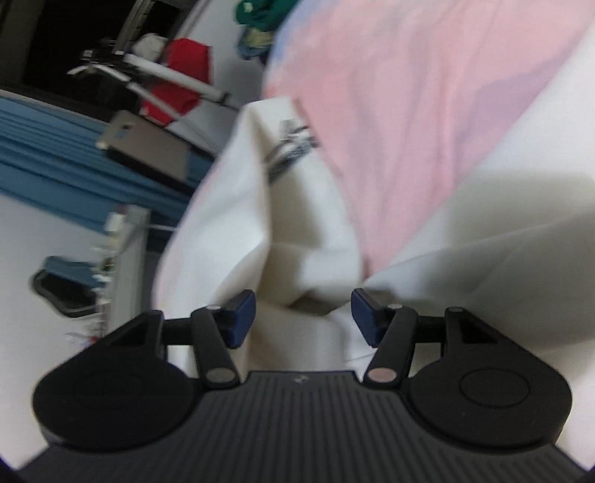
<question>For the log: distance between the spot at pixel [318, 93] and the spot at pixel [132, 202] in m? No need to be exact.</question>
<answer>Roughly 1.9 m.</answer>
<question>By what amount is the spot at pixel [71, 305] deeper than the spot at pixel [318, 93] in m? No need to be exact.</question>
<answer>The spot at pixel [71, 305] is 1.1 m farther back.</answer>
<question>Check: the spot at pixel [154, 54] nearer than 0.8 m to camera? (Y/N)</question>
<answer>N</answer>
